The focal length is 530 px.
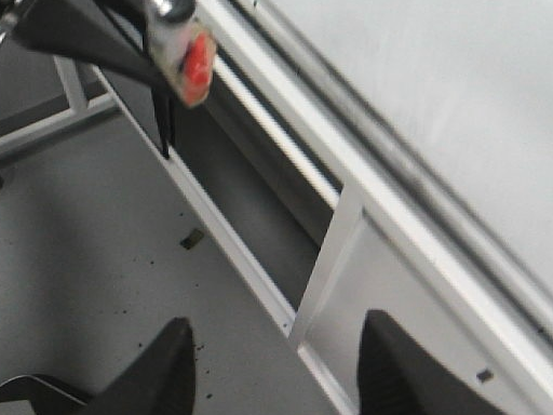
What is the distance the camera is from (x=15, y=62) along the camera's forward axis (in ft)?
3.373

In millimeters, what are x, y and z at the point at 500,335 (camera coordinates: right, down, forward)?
(125, 71, 295)

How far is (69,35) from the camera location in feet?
0.748

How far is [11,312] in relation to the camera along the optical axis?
3.470 feet

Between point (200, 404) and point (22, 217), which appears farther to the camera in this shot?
point (22, 217)

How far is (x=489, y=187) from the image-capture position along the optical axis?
0.826ft

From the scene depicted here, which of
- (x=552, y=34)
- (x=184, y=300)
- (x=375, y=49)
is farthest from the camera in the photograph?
(x=184, y=300)

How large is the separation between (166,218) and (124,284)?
17.8 centimetres

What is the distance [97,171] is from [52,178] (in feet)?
0.329

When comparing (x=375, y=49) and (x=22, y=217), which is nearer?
(x=375, y=49)

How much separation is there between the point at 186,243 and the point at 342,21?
941 mm

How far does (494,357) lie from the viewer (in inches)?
12.94

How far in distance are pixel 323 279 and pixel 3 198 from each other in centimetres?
96.8

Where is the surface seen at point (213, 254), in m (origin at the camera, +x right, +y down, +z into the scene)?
(-0.140, 0.104, 1.172)

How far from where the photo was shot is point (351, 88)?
1.007ft

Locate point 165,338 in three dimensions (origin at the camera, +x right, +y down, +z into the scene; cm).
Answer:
(-2.1, 2.4, 9.9)

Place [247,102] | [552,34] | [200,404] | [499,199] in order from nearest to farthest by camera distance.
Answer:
1. [552,34]
2. [499,199]
3. [247,102]
4. [200,404]

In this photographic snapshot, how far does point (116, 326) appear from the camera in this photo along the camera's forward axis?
1067mm

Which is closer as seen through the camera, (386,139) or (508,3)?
(508,3)

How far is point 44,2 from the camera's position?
221 mm

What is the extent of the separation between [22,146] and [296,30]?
3.555 ft

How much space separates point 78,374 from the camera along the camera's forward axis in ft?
3.302

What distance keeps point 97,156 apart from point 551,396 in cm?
116.4
